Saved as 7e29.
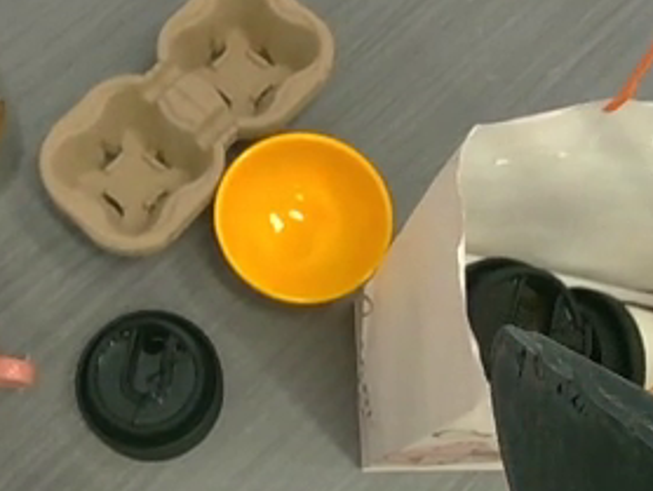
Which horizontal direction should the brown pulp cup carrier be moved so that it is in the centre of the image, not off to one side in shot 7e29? right
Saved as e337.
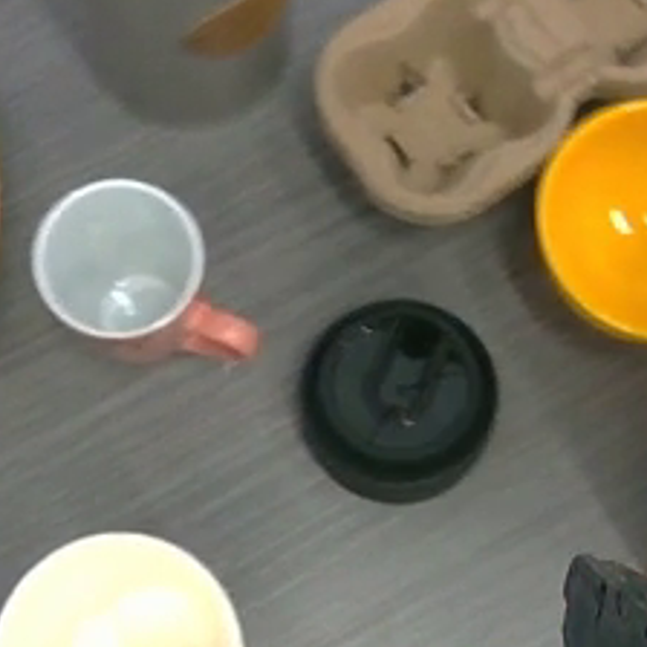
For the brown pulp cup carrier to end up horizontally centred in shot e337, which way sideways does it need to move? left
